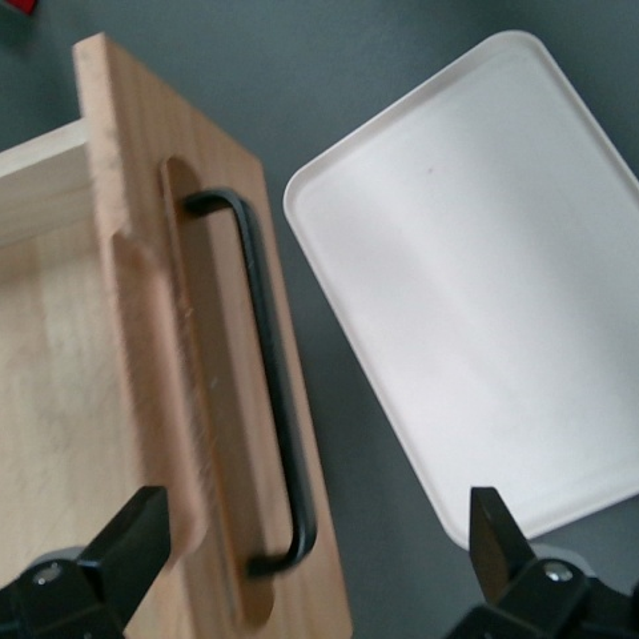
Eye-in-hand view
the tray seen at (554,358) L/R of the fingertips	right
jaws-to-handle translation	left 5 cm / up 10 cm / forward 9 cm
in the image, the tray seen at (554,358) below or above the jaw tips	above
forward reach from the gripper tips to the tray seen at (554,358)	27 cm
